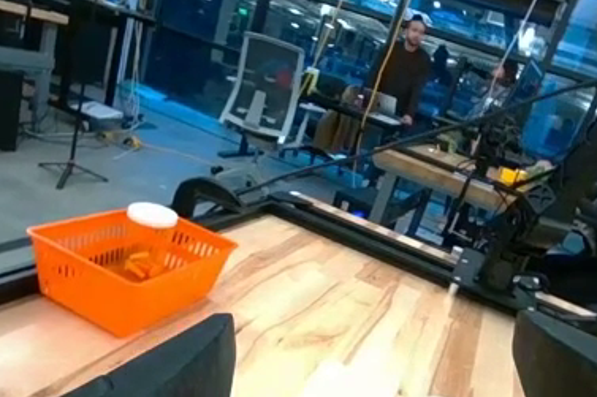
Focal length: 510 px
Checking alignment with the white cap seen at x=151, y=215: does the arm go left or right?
Left.
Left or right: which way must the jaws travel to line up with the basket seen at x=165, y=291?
Left.
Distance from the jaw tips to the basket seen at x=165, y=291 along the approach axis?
0.274 metres.
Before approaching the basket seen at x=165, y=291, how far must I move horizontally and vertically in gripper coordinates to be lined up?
0.145 metres to the left; 0.117 metres down.
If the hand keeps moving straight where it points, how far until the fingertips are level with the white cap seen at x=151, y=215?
0.357 metres.
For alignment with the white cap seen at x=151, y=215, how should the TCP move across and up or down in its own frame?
0.180 metres to the left; 0.079 metres down.
